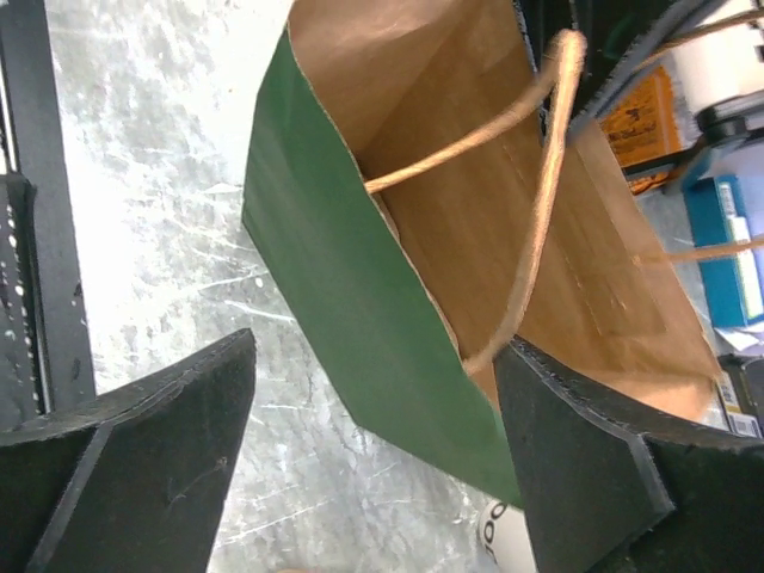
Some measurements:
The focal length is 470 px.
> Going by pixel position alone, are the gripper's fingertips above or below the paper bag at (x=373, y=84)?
below
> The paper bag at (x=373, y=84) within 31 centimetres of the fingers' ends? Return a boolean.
true
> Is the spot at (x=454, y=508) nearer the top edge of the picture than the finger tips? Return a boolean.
false
